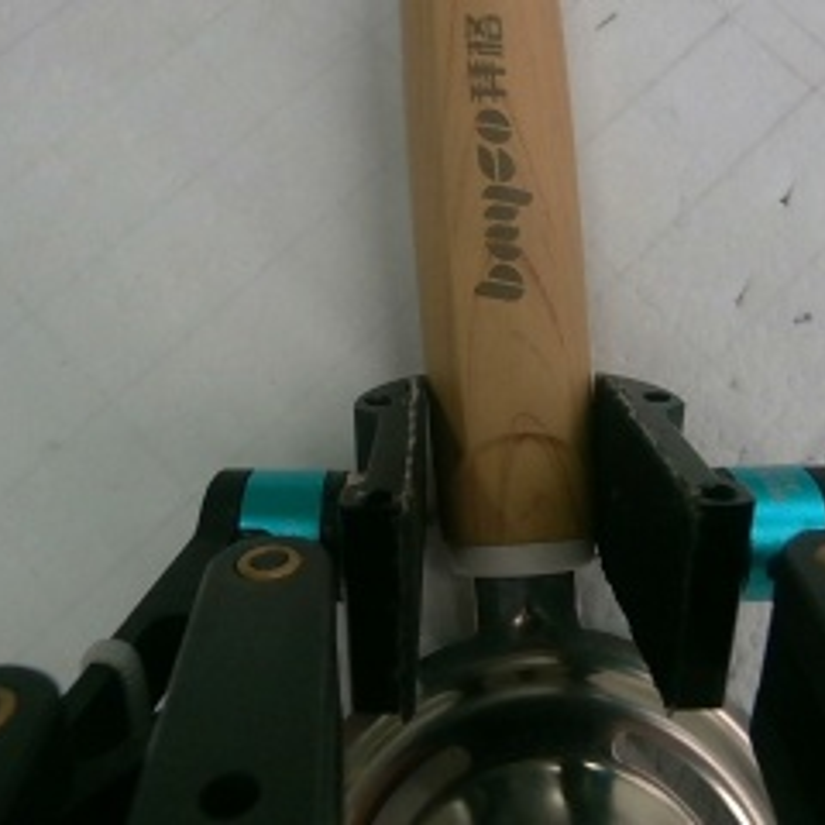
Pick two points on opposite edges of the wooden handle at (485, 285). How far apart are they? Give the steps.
Actual span ~ 2.0 cm
Endpoints: (419, 291), (584, 278)
Apparent span = sqrt((584 - 419)**2 + (291 - 278)**2) = 166 px
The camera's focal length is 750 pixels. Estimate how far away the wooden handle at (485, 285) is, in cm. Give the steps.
Depth = focal length * actual span / apparent span = 750 * 2.0 / 166 = 9.0 cm
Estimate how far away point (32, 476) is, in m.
0.111
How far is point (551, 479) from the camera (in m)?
0.085
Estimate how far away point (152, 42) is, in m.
0.125
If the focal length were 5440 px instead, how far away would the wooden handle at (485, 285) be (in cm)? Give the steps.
Depth = focal length * actual span / apparent span = 5440 * 2.0 / 166 = 65.5 cm
